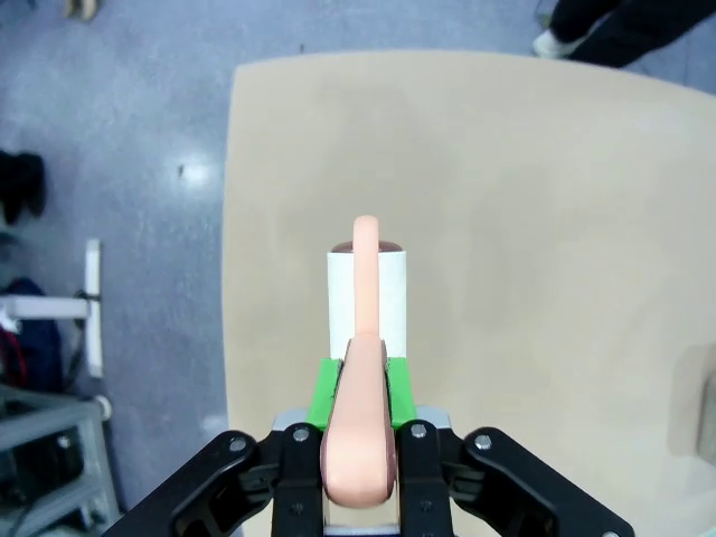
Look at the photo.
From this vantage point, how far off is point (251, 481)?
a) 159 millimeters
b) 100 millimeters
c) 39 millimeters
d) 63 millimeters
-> b
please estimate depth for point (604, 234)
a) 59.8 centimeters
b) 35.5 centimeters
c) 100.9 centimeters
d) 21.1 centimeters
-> b
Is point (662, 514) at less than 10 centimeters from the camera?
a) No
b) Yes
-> a
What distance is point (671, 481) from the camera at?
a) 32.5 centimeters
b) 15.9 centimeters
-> a
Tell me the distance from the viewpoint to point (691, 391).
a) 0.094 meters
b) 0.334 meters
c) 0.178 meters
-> b
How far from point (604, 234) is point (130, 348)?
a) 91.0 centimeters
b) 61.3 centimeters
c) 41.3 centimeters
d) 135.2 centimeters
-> d
